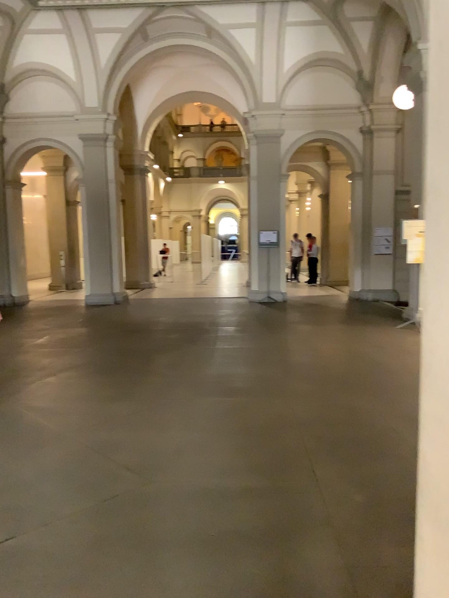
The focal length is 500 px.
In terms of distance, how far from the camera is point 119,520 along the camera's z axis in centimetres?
260

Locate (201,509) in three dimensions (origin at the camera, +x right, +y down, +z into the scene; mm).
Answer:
(-122, 1177, 2703)

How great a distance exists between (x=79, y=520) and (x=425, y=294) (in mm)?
2309

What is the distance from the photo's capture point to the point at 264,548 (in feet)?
7.72

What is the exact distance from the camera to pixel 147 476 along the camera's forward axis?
3.09 m

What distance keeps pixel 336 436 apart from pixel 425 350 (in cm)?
289

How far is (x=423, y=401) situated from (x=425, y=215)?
378 mm

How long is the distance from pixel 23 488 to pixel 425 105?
2.98 m

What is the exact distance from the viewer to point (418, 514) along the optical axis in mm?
1026

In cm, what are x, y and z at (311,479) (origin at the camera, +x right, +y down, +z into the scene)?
(53, 113, 303)

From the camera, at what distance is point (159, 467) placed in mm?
3215

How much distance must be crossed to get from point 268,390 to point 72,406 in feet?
6.03

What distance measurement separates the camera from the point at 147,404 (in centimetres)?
451

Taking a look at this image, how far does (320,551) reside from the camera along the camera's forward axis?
91.4 inches

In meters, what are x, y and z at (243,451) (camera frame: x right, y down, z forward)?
(0.14, 1.10, 3.46)

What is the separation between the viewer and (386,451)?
11.3 ft

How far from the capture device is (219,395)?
4.74 meters

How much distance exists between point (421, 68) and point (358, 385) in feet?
14.0
